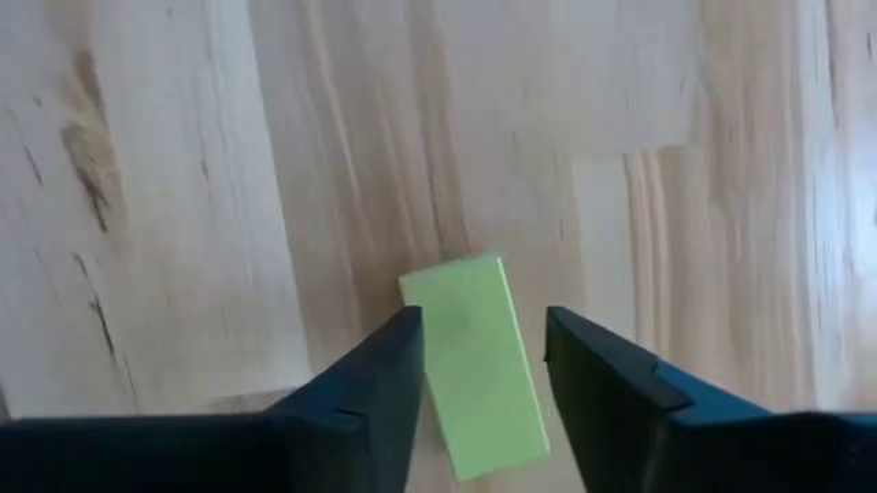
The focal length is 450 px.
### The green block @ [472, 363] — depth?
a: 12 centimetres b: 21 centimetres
a: 12 centimetres

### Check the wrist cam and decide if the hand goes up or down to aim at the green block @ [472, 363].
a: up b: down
b: down

